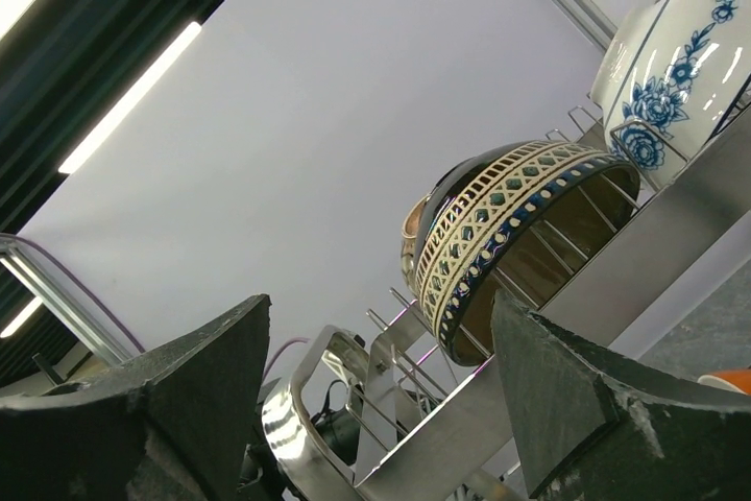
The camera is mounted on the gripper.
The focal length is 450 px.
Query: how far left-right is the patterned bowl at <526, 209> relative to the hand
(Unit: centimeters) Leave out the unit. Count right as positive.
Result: 5.1
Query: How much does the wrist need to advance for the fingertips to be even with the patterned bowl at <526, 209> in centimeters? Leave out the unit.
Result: 2.9
